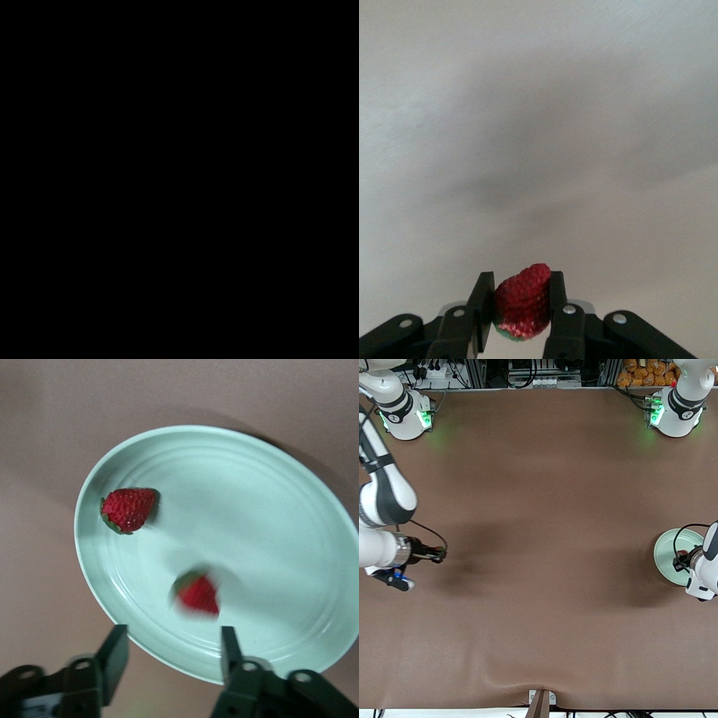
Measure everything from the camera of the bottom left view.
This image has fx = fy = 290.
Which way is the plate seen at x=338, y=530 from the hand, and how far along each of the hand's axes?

8.8 cm to the right, 6.9 cm up and 0.5 cm back.

